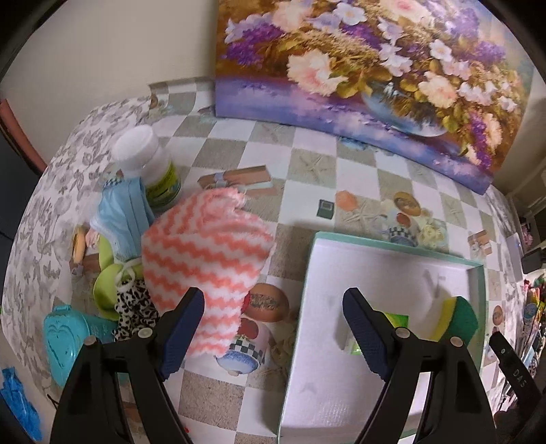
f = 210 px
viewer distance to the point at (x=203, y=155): 0.276m
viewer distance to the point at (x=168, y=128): 0.303m
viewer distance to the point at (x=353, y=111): 0.264m
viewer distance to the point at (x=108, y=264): 0.190m
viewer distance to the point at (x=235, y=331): 0.178m
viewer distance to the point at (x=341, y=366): 0.177m
